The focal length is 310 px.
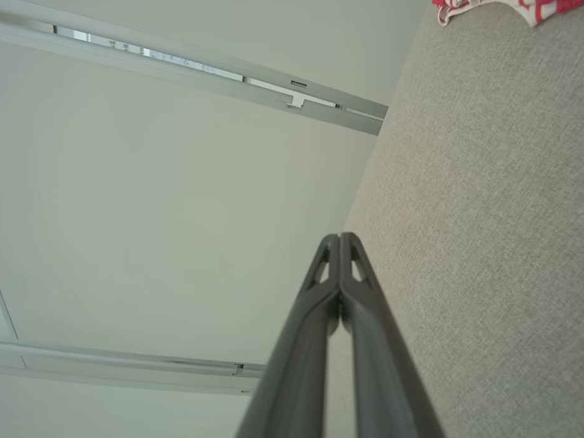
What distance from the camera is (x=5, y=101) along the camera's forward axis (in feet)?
2.433

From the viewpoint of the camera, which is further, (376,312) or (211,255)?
(211,255)

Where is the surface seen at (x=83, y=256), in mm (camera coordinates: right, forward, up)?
(-606, 971, -110)

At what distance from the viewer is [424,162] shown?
0.900ft

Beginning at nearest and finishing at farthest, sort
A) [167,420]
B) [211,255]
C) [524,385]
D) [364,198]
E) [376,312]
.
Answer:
[376,312] < [524,385] < [364,198] < [211,255] < [167,420]

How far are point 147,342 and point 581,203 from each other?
1303 mm

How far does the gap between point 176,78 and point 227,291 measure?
63.7 cm

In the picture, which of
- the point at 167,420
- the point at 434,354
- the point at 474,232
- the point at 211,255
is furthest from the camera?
the point at 167,420

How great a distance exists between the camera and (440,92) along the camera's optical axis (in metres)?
0.271

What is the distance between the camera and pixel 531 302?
0.150m

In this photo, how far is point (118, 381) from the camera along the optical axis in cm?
126.8

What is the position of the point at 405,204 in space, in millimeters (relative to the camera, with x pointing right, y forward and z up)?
(112, 294, 14)

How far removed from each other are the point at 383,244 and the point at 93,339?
121.8cm

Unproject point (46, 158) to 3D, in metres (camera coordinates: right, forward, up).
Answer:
(-0.598, 0.812, 0.148)

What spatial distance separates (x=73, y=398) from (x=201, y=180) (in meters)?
0.979

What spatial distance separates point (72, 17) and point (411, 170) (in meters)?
0.744

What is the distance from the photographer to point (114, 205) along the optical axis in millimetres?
879

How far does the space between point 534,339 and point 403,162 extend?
0.213 m

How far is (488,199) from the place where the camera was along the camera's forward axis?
7.46 inches

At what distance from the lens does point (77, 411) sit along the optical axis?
3.761ft

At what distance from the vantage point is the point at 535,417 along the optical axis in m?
0.141

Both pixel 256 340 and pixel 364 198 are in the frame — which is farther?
pixel 256 340

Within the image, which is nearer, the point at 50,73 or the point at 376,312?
the point at 376,312
